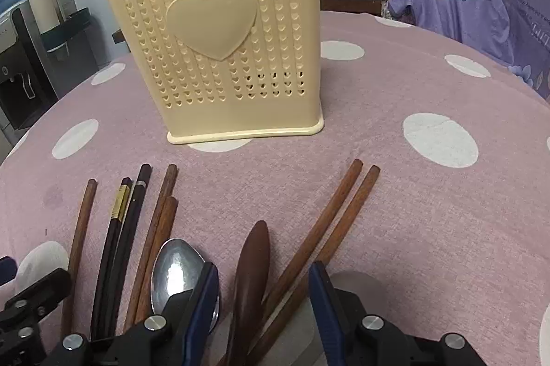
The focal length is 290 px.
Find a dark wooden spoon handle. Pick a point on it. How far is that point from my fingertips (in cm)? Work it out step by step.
Where the fingertips would meet: pixel (265, 275), depth ≈ 12.9 cm
Dark wooden spoon handle: pixel (252, 274), depth ≈ 12.8 cm
Forward = object depth − fingertip depth = 12.8 − 12.9 = -0.1 cm
Right of the fingertips ≈ -0.6 cm
Down from the fingertips ≈ -0.1 cm
Distance = √(forward² + right² + down²) = √((-0.1)² + (-0.6)² + (-0.1)²) = 0.6 cm
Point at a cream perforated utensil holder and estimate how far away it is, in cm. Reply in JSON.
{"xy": [218, 17], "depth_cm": 14.8}
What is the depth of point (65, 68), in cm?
69.2
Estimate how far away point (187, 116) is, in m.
0.215
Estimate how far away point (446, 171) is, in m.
0.174
